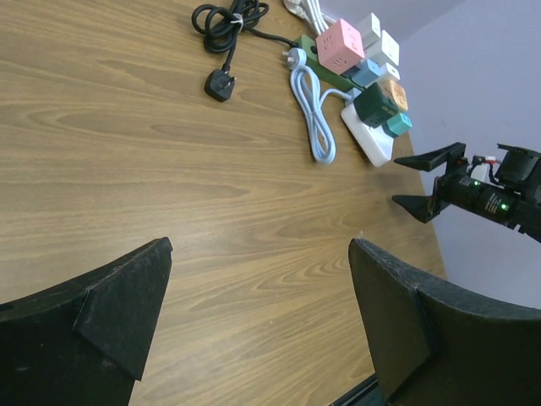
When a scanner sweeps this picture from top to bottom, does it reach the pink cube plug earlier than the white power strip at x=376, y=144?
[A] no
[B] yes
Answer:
B
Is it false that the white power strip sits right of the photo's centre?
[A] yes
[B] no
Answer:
B
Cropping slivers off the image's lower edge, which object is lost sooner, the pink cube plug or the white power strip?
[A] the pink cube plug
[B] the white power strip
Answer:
B
